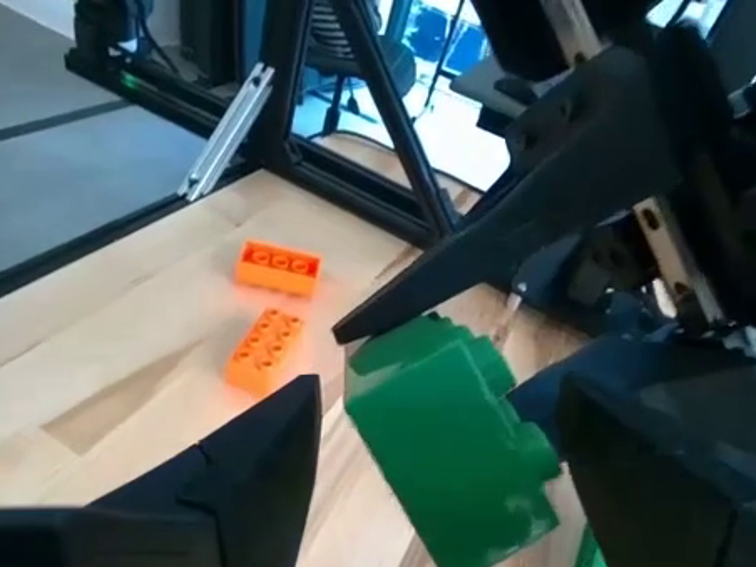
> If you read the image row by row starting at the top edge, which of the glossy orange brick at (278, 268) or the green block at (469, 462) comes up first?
the glossy orange brick
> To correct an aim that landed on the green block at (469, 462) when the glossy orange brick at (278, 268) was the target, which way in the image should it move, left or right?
left
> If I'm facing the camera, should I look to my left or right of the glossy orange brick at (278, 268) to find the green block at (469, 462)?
left
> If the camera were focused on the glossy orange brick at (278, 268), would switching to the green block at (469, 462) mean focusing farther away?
no
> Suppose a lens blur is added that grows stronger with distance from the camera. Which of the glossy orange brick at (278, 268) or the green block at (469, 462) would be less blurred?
the green block
